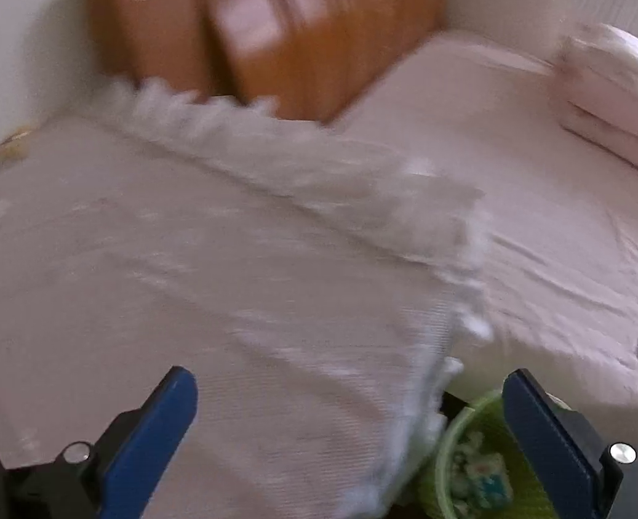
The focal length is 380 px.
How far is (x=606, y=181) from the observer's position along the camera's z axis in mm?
850

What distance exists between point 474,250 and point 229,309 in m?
0.195

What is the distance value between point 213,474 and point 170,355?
86 millimetres

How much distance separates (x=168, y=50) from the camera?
1.529ft

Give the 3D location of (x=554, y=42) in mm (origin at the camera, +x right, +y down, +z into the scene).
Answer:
(1020, -987, 1246)

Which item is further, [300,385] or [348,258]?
[348,258]

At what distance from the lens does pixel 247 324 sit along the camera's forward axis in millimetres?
253

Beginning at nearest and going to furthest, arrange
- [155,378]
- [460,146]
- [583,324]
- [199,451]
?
[199,451], [155,378], [583,324], [460,146]

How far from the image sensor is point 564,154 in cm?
90.0

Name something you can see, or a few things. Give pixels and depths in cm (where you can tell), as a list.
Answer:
- white lace cloth (171, 271)
- pink sheet (602, 241): 71.6 cm
- wooden headboard (282, 7): 59.0 cm

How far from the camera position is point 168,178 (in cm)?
34.3

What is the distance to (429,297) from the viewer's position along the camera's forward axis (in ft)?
0.863

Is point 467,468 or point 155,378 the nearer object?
point 155,378

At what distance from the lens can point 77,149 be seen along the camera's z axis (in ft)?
1.272

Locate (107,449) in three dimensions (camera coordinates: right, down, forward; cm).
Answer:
(-4.9, 4.2, 6.9)

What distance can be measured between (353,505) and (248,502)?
62mm

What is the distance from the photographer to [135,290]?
0.889 ft

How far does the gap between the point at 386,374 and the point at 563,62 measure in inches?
54.05
